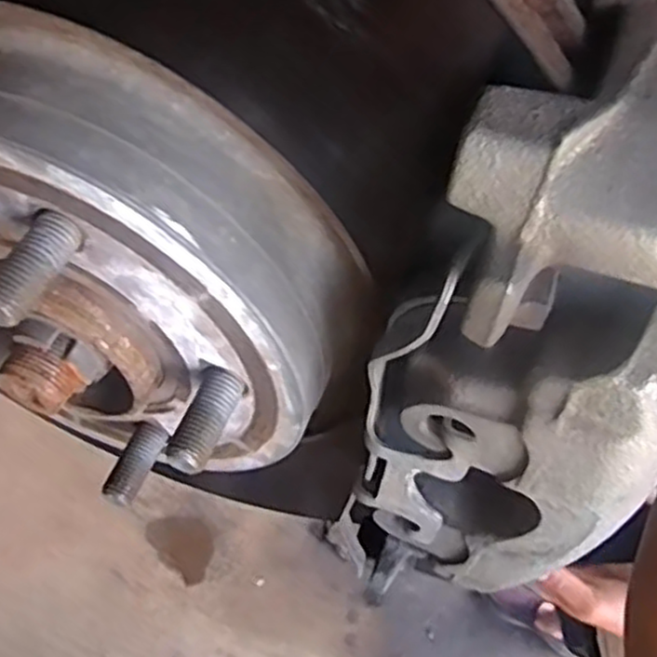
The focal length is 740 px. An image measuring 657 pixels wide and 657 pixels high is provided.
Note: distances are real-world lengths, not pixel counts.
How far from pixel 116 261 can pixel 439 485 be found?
117mm

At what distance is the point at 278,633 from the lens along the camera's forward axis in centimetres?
196.3

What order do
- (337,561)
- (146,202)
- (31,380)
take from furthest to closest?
1. (337,561)
2. (31,380)
3. (146,202)

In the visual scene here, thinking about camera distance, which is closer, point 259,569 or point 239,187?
point 239,187

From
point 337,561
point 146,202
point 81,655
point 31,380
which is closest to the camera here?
point 146,202

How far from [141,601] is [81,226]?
198.5cm

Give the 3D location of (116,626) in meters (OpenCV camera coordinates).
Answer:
(-0.555, 0.779, 1.931)

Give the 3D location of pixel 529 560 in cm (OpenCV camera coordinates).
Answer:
(5.8, 6.7, 21.6)

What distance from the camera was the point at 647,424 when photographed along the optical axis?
0.153m

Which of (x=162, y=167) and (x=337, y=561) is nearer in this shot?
(x=162, y=167)

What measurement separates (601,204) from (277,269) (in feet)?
0.282

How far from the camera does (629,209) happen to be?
125 millimetres

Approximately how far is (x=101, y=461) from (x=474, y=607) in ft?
3.744

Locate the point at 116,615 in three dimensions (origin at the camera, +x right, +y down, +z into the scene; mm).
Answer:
(-560, 757, 1949)

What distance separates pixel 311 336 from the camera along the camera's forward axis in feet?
0.659

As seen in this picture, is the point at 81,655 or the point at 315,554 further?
the point at 315,554

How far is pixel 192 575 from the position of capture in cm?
202.1

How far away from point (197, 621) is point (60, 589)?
395 millimetres

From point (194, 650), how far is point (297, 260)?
6.355 feet

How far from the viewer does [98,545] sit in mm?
2068

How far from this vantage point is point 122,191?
16.5 centimetres

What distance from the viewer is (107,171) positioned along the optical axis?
0.164 m

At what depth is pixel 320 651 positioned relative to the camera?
1944 mm
